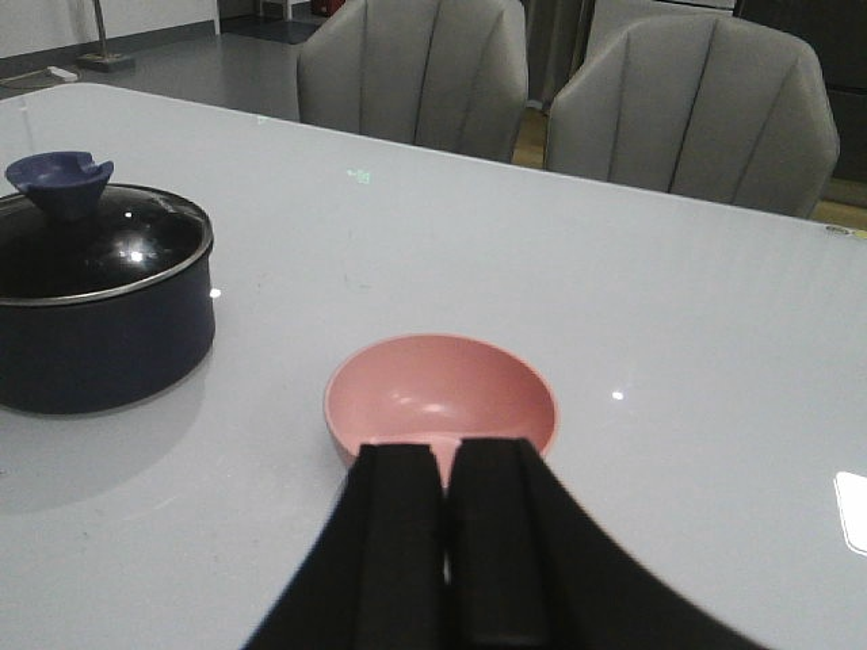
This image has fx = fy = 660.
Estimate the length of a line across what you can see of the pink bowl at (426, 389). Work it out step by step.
True span ≈ 13.5 cm
Opposite edges: (325, 409), (556, 409)
Apparent span = 556 - 325 = 231 px
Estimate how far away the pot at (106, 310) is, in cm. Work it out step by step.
True span ≈ 16.1 cm
Opposite edges: (107, 163), (107, 408)
Apparent span = 408 - 163 = 245 px
Depth = focal length · true span / apparent span = 660 · 16.1 / 245 = 43.4 cm
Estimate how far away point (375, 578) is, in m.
0.082
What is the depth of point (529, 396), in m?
0.414
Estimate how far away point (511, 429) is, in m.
0.421
